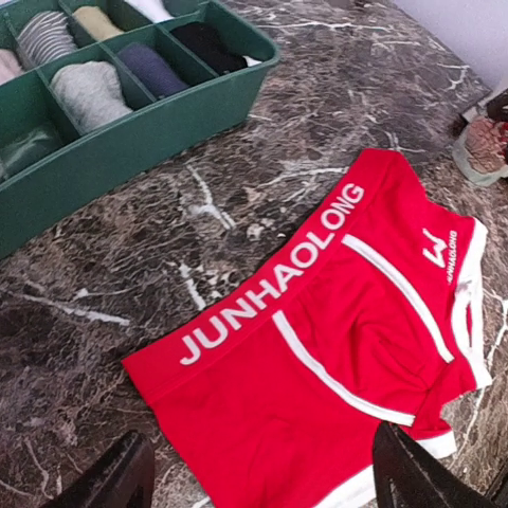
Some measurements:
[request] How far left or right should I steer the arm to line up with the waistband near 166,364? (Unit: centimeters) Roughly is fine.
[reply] left by 6
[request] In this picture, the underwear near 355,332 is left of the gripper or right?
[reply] right
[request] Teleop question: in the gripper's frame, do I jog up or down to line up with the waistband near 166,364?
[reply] down
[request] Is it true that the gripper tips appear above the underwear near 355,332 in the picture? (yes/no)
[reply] No.
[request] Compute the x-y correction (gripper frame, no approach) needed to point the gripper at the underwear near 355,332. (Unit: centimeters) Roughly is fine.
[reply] right by 7, down by 8
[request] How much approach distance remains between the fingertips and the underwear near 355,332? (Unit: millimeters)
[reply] 162
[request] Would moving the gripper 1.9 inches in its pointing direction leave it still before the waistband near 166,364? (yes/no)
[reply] Yes.
